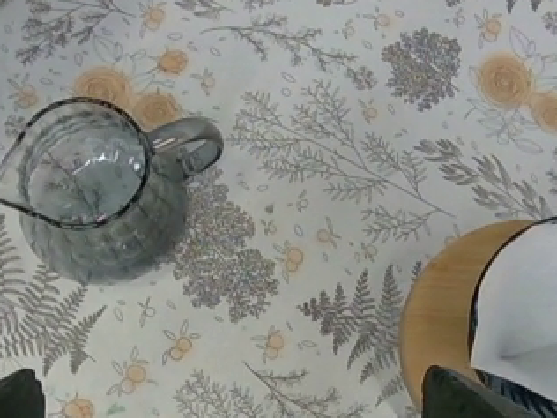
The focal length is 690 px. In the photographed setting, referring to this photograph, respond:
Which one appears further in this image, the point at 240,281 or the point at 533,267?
the point at 240,281

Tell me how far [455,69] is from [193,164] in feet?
0.67

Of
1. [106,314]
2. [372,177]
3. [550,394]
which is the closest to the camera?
[550,394]

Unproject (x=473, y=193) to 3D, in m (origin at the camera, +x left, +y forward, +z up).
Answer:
(-0.135, 0.496, 0.010)

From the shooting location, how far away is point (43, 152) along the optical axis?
469 mm

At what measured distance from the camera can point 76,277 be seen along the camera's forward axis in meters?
0.44

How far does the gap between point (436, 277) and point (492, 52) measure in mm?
261

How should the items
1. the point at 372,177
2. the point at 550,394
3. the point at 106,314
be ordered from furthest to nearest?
the point at 372,177 > the point at 106,314 > the point at 550,394

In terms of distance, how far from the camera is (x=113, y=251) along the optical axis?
0.41 m

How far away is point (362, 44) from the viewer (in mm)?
521

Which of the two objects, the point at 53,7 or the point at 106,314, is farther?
the point at 53,7

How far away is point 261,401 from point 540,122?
0.28m

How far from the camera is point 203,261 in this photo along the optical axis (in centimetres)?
46.6

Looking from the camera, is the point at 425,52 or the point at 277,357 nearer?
the point at 277,357

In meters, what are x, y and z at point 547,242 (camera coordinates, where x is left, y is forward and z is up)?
(-0.098, 0.258, -0.013)

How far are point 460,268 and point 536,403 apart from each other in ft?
0.24

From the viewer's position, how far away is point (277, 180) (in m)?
0.49

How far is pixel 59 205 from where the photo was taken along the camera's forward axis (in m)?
0.47

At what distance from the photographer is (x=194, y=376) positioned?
1.457ft

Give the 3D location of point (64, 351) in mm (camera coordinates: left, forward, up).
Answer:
(142, 442, -94)

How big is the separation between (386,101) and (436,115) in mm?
36

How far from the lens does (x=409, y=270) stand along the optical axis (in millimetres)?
476
